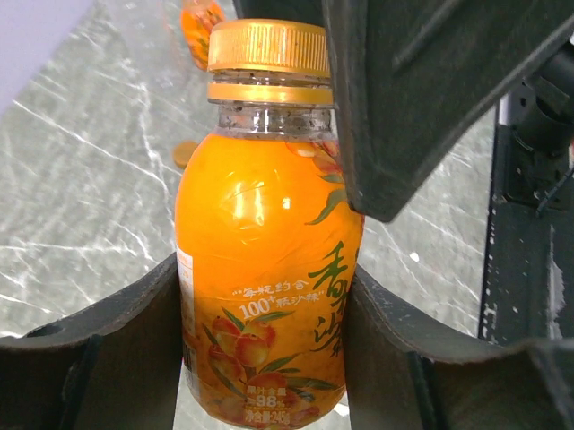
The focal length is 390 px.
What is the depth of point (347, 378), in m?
0.121
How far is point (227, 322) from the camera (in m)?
0.107
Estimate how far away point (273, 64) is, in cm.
9.5
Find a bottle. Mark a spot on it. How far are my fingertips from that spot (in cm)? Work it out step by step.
Where the fingertips would meet: at (268, 263), depth ≈ 14.9 cm
Bottle: at (267, 226), depth ≈ 9.8 cm
Ahead = object depth - fingertip depth = 9.8 - 14.9 = -5.1 cm
Right of the fingertips ≈ 0.2 cm
Down from the fingertips ≈ -1.5 cm
Straight-line distance = √(ahead² + right² + down²) = √((-5.1)² + 0.2² + (-1.5)²) = 5.3 cm
